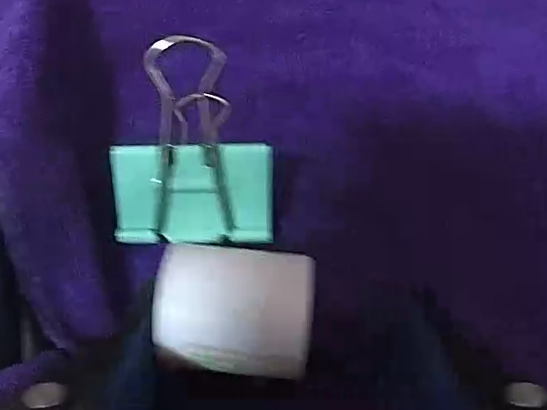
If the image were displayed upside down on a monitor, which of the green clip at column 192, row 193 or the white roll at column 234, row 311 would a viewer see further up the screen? the white roll
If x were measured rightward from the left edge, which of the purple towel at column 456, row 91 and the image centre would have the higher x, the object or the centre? the object
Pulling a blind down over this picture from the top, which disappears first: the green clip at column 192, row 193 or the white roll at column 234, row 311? the green clip
